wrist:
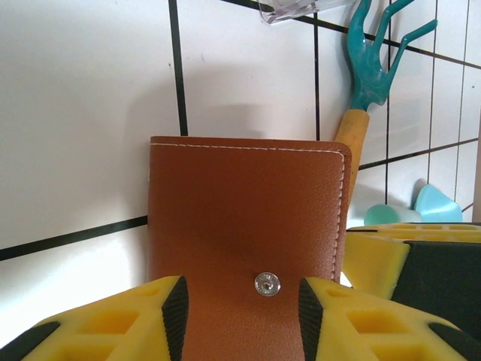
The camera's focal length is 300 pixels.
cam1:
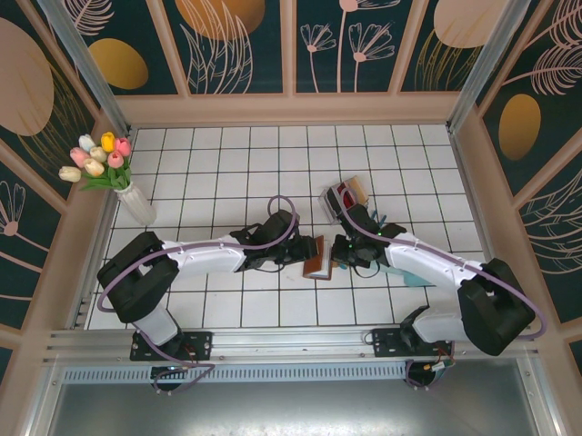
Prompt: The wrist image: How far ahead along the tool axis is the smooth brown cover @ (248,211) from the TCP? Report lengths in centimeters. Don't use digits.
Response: Two centimetres.

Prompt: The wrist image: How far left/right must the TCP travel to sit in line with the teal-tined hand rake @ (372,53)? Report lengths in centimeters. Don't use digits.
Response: Right: ten centimetres.

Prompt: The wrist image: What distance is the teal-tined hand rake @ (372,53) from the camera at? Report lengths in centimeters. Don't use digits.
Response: Twenty-two centimetres.

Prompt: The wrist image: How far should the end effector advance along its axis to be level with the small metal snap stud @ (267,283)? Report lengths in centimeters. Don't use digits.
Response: One centimetre.

